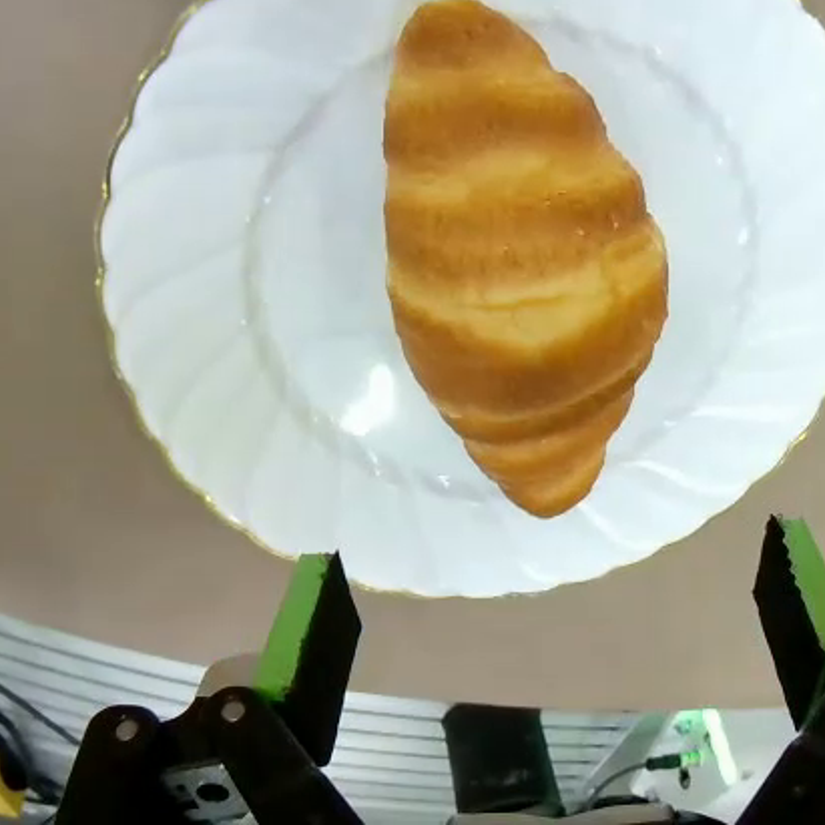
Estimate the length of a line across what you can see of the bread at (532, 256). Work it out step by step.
True size: about 6.5 cm
Opposite edges: (389, 260), (665, 253)
Size in pixels = sqrt((665 - 389)^2 + (260 - 253)^2) = 276 px
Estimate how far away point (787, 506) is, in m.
0.271
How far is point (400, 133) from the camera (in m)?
0.150
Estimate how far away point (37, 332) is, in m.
0.188
